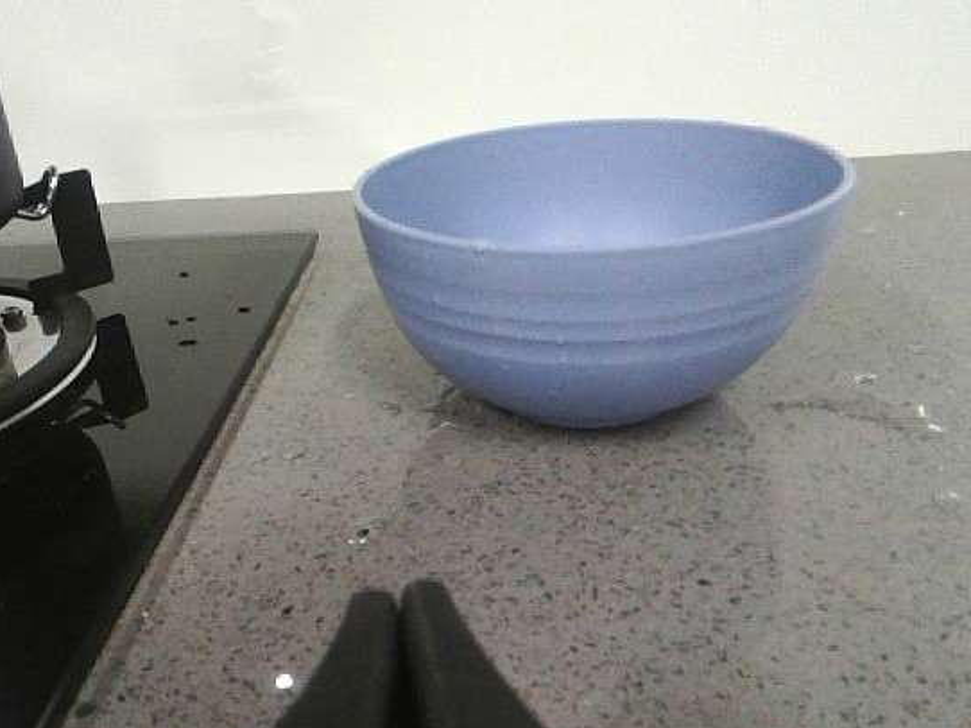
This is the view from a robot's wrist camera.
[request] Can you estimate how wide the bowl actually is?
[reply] 12.1 cm
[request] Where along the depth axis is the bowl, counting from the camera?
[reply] 21.4 cm
